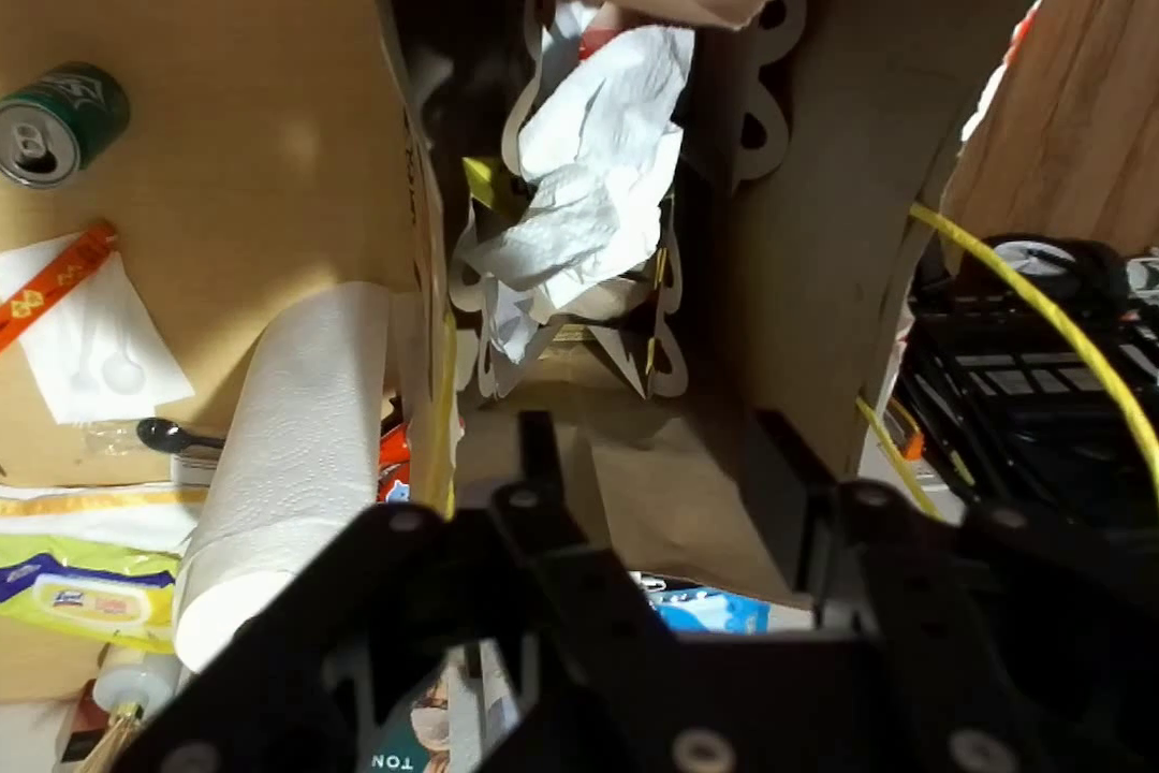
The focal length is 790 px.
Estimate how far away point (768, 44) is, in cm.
38.0
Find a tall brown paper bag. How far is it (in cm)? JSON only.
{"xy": [813, 236], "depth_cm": 33.9}
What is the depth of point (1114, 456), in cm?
118.6
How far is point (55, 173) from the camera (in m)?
0.484
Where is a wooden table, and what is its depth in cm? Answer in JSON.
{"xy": [251, 119], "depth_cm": 57.3}
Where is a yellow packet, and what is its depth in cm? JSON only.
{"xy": [73, 602], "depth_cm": 75.9}
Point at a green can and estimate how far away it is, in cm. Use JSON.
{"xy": [53, 128], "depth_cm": 46.7}
